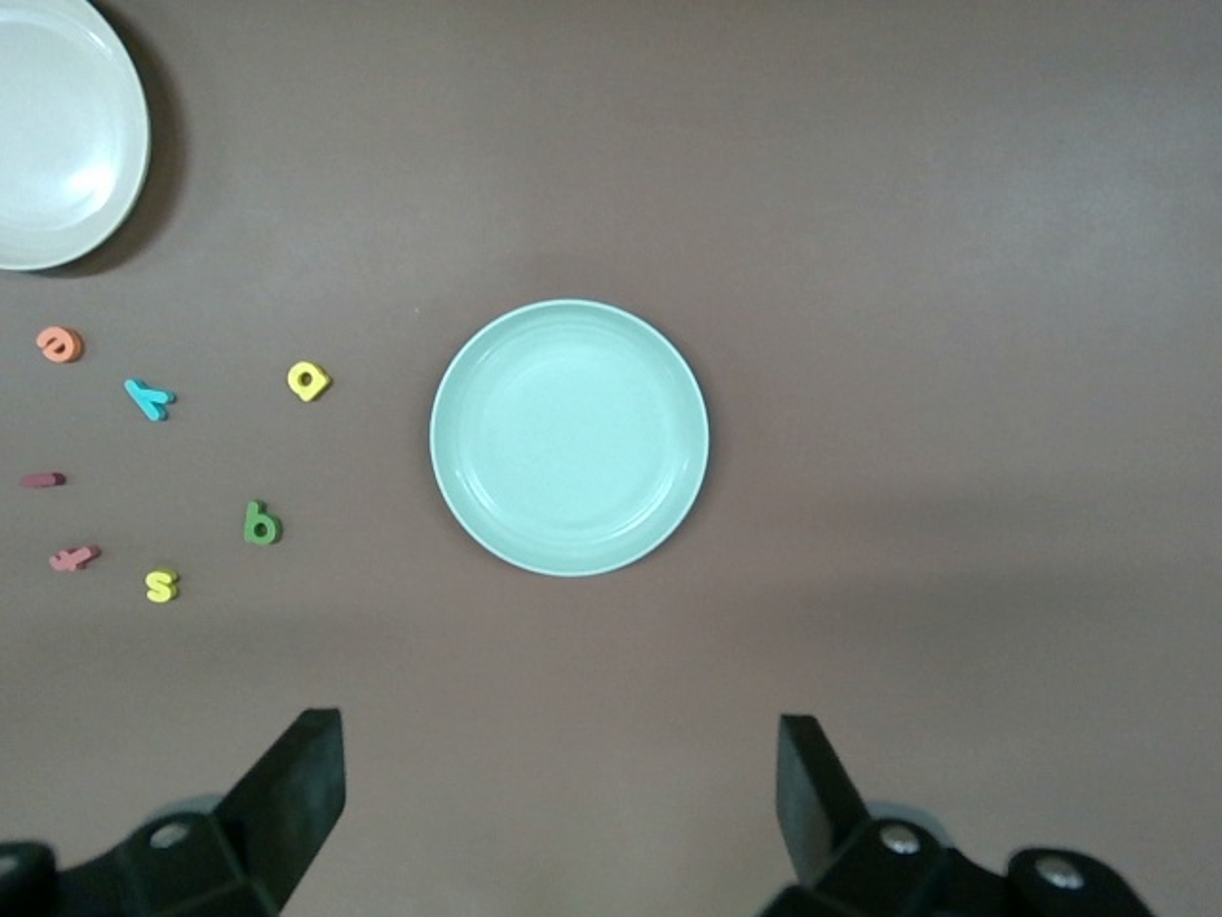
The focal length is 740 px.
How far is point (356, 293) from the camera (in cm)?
53.9
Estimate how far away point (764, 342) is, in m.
0.539
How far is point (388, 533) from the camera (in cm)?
56.8
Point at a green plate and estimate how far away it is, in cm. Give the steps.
Location: (568, 434)
Edges: (430, 437), (709, 437)
Size in pixels = 709 − 430 = 279 px
Physical size ≈ 19.9 cm
Distance from the camera = focal length × physical size / size in pixels = 740 × 19.9 / 279 = 52.8 cm
